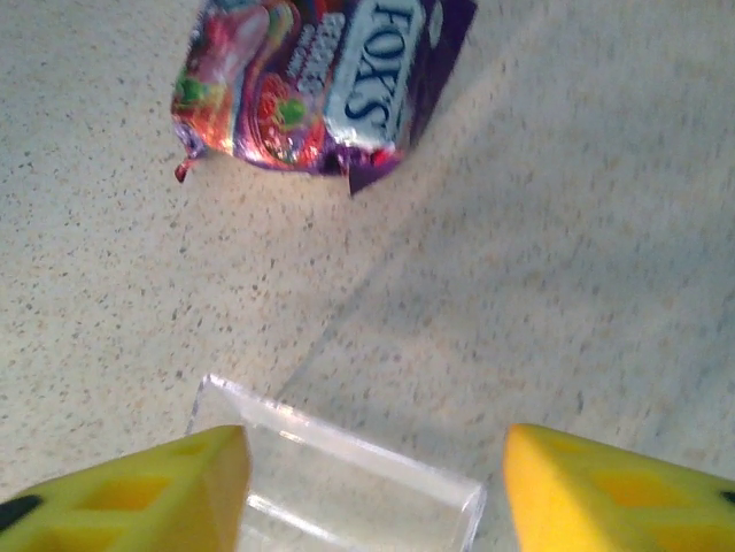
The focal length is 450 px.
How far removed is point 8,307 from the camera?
0.264m

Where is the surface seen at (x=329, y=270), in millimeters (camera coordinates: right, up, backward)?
(-20, 5, -228)

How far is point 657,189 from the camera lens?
20.4 centimetres

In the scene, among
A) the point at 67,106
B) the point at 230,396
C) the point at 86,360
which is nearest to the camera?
the point at 230,396

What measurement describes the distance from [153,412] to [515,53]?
0.265 m

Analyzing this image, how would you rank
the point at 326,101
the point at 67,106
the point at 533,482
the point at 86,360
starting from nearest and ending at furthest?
the point at 533,482 < the point at 326,101 < the point at 86,360 < the point at 67,106

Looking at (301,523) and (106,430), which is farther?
(106,430)

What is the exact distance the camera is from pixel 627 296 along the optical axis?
0.196 m

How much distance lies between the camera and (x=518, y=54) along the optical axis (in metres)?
0.235

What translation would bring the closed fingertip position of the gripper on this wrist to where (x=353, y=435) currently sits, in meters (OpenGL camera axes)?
(-0.009, -0.036, -0.113)

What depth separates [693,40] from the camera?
0.712 feet

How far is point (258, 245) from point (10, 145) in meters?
0.202

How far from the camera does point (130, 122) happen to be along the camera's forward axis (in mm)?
279

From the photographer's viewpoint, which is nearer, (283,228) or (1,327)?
(283,228)

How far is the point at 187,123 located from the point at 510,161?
0.158m

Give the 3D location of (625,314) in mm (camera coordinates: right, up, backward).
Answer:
(111, -15, -194)

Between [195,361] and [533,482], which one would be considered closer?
[533,482]

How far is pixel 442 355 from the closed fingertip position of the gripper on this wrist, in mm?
117

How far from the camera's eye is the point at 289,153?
202mm

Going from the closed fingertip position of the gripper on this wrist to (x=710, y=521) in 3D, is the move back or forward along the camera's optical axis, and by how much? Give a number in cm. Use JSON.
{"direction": "back", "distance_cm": 3.6}

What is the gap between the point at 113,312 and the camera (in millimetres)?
248

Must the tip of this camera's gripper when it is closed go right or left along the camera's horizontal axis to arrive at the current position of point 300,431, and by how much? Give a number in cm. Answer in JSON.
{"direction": "left", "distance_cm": 3.4}

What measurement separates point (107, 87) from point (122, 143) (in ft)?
0.153

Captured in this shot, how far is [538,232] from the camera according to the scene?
8.28 inches

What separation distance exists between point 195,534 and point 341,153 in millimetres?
162

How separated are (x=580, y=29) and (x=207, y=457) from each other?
26.2 centimetres

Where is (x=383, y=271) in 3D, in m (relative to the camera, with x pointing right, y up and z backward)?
(0.007, 0.004, -0.221)
